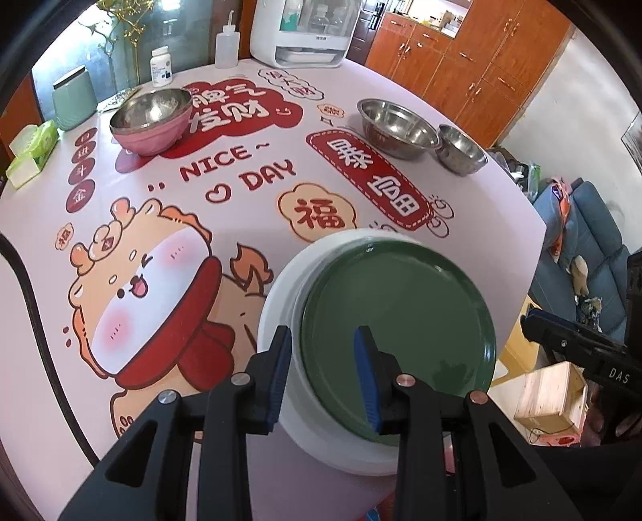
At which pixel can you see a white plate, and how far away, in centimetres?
281,297, 18.6 cm
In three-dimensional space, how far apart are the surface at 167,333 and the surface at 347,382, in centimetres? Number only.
14.6
